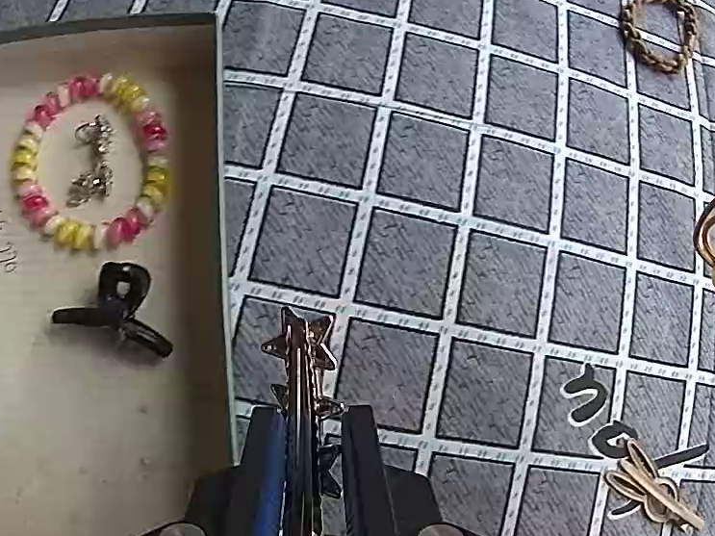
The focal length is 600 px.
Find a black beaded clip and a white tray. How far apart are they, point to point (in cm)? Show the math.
Black beaded clip: at (123, 280), depth ≈ 19.6 cm
White tray: at (91, 449), depth ≈ 19.8 cm
Difference in the image plane ≈ 6.3 cm
Depth difference = 19.8 - 19.6 = 0.2 cm
Total distance = √(difference in the image plane² + depth difference²) = √(6.3² + 0.2²) = 6.3 cm
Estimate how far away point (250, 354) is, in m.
0.215
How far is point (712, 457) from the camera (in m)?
0.218
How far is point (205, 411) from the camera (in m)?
0.205
